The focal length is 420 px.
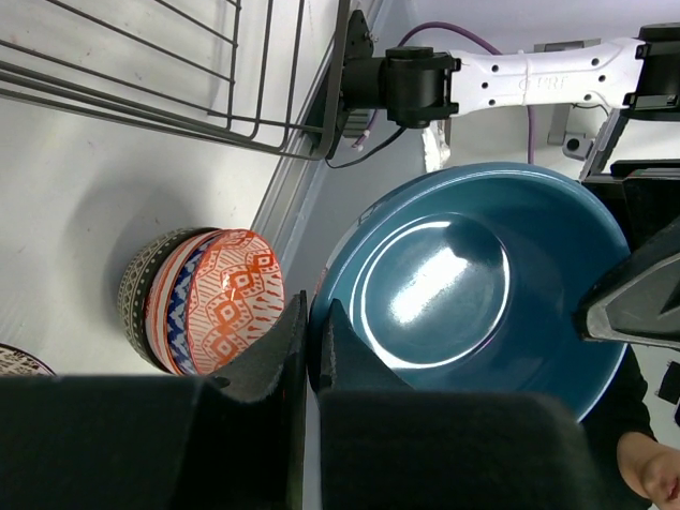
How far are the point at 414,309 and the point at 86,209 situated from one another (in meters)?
0.237

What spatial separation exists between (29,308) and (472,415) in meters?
0.308

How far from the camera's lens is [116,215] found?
0.304m

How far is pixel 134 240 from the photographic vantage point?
32.0 cm

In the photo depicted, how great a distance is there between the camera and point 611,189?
7.81 inches

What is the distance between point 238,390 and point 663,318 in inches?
5.73

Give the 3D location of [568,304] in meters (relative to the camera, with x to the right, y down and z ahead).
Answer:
(0.093, 0.020, 0.170)

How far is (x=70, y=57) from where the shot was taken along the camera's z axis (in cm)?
25.6

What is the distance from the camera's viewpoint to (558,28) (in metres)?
0.687

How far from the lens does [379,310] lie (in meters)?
0.170

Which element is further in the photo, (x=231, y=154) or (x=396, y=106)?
(x=396, y=106)

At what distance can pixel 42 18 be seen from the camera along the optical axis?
239mm

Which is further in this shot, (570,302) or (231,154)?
(231,154)

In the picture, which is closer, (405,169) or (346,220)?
(346,220)

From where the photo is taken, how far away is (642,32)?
433 millimetres

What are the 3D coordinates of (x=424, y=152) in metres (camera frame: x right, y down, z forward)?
(0.187, -0.228, 0.936)

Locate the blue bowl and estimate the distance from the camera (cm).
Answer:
[478, 286], 17.7 cm

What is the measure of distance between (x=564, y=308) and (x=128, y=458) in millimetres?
178
